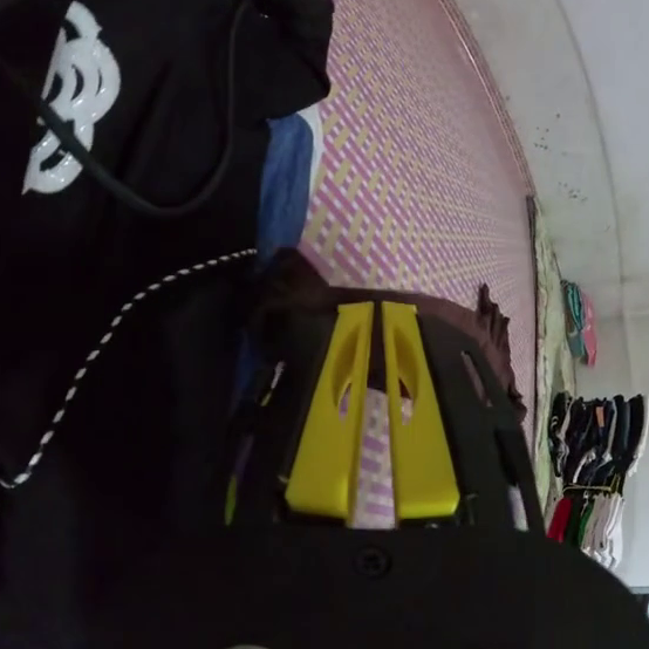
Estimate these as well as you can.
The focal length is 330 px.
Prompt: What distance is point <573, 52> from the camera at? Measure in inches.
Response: 35.4 inches

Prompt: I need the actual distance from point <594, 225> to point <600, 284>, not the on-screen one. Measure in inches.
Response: 27.1 inches

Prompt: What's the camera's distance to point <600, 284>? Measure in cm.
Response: 206.9 centimeters

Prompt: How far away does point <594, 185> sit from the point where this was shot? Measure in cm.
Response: 144.9 centimeters

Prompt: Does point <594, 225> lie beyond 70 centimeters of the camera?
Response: yep

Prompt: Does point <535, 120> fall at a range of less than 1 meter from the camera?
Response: nope

